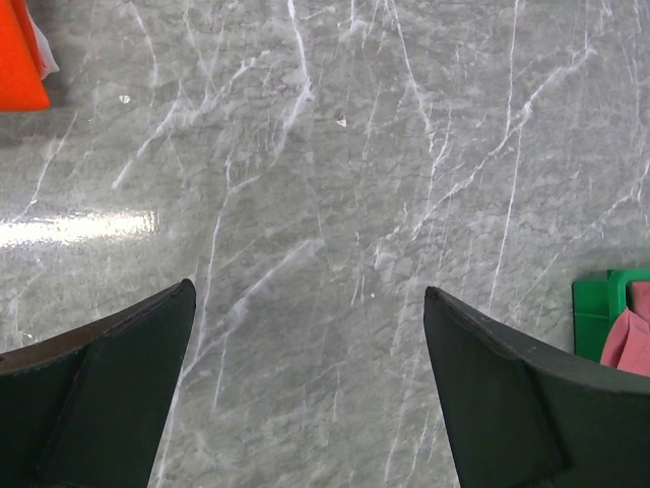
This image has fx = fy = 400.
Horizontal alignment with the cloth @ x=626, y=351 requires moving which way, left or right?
Going by the photo, right.
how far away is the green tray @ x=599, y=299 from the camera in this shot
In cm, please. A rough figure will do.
The green tray sits about 43 centimetres away.
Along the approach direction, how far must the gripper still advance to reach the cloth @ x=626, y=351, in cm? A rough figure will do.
The cloth @ x=626, y=351: 9 centimetres.
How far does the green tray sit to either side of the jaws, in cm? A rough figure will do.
Close to 31 centimetres to the right.
